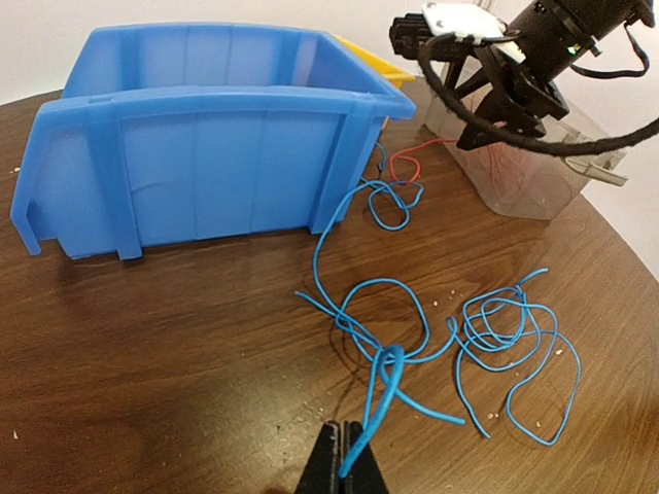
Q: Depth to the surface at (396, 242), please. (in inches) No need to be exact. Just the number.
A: 11
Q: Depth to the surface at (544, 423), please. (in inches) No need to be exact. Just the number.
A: 8
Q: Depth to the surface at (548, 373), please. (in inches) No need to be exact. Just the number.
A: 9
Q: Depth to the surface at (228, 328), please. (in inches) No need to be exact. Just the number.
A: 8
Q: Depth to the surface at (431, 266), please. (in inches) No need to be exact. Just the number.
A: 11
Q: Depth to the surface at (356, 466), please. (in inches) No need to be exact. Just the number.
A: 3
